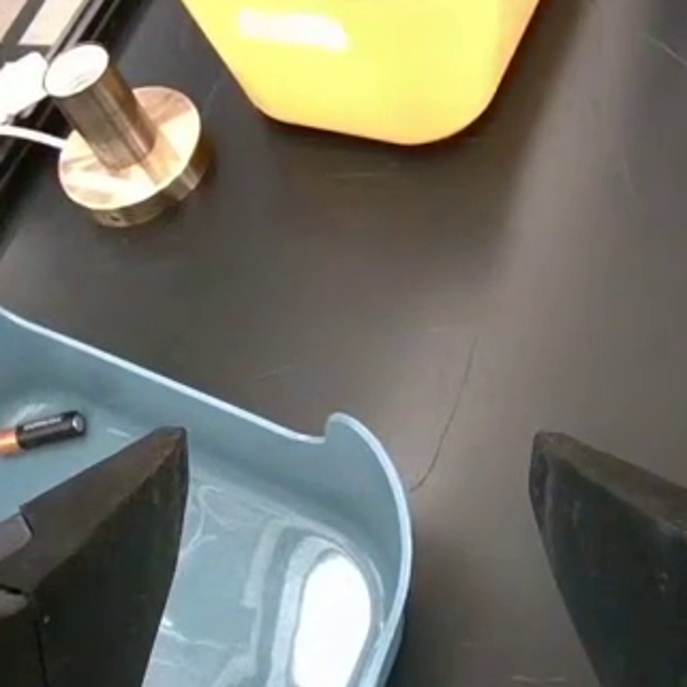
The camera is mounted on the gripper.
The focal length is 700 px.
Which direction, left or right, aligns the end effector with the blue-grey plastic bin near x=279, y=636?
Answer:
left
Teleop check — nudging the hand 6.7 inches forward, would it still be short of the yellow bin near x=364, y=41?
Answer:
yes
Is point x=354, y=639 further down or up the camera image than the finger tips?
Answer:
down
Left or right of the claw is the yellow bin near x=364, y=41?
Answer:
right
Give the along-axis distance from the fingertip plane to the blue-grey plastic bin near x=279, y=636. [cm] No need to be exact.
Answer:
around 15 centimetres
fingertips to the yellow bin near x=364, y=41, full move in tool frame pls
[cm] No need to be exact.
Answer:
2 centimetres right, then 8 centimetres up, then 29 centimetres forward
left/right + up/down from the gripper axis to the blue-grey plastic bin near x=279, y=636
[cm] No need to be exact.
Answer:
2 centimetres left, then 17 centimetres down
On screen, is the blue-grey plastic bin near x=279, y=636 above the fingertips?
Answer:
no
